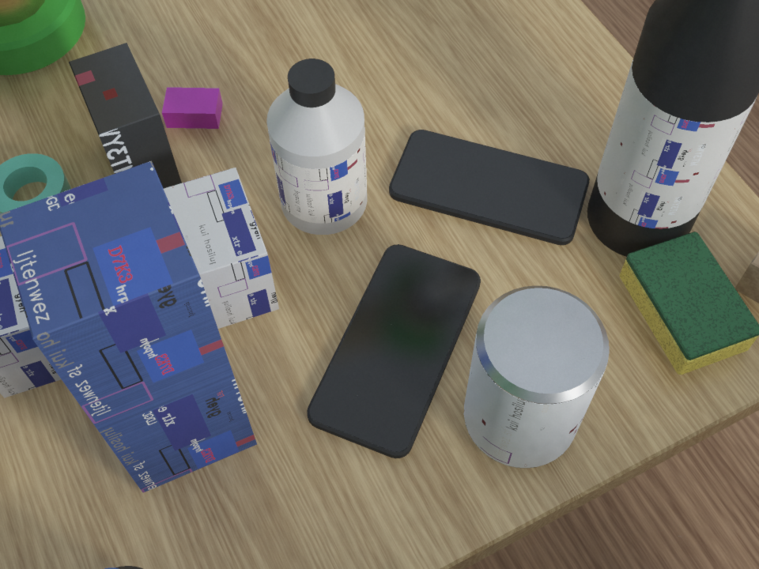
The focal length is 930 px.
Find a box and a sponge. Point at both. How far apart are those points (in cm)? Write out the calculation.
Box: pixel (124, 112), depth ≈ 63.3 cm
Sponge: pixel (689, 303), depth ≈ 62.0 cm
Gap across the image ≈ 40.1 cm
Depth gap = 63.3 - 62.0 = 1.3 cm
Total distance = sqrt(gap across the image^2 + depth gap^2) = sqrt(40.1^2 + 1.3^2) = 40.1 cm
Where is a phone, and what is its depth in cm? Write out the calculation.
Position in the image: (490, 186)
Edge pixels: (399, 161), (580, 210)
Size in the image = sqrt((580 - 399)^2 + (210 - 161)^2) = 188 px
Real size ≈ 14.1 cm
Distance from the camera = focal length * real size / size in the image = 930 * 14.1 / 188 = 69.8 cm
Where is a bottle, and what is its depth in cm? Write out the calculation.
Position in the image: (319, 150)
Edge pixels: (272, 154), (364, 138)
Size in the image = sqrt((364 - 272)^2 + (154 - 138)^2) = 93 px
Real size ≈ 6.3 cm
Distance from the camera = focal length * real size / size in the image = 930 * 6.3 / 93 = 63.0 cm
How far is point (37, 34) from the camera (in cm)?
74.7
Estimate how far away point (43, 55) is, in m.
0.761
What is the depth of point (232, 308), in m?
0.630
